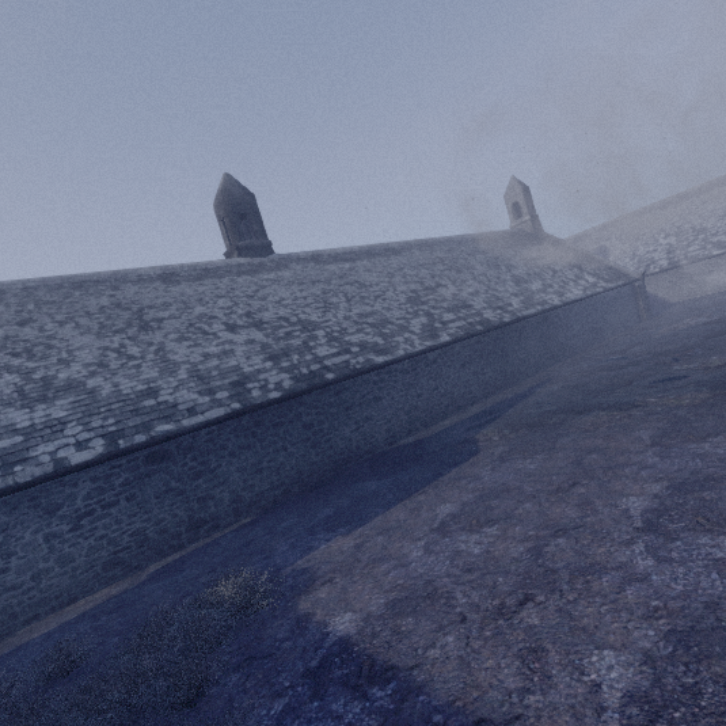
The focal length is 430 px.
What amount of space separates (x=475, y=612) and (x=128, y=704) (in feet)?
13.4

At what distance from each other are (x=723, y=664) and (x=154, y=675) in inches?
244

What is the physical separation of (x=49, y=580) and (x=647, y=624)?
11.2 meters

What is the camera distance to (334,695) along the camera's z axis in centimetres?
460

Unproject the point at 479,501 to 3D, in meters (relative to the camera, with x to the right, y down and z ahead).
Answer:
(2.30, 2.71, 8.29)

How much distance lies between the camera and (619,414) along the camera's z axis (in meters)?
10.8

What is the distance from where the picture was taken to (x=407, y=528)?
8.12m

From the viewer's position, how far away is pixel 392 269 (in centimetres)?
2269

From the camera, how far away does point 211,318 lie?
15877 mm

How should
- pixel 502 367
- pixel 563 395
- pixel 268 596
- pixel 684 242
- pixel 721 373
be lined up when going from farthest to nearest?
pixel 684 242, pixel 502 367, pixel 563 395, pixel 721 373, pixel 268 596

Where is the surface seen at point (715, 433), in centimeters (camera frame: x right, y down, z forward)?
(680, 136, 790)

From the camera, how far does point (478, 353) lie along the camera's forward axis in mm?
18575

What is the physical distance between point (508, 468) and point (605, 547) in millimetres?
3949

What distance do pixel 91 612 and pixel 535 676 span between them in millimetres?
8884

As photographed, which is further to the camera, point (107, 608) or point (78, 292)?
point (78, 292)

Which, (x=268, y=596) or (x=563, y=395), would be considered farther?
(x=563, y=395)

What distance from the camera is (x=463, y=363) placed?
1796 cm

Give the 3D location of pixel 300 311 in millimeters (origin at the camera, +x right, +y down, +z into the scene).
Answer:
(-2413, -2024, 17431)

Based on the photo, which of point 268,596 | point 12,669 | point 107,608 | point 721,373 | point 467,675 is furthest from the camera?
point 721,373

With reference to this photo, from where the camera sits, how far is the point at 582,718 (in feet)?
11.2

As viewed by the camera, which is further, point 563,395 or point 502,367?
point 502,367

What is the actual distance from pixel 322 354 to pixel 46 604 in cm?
941

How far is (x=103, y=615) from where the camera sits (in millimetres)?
8642
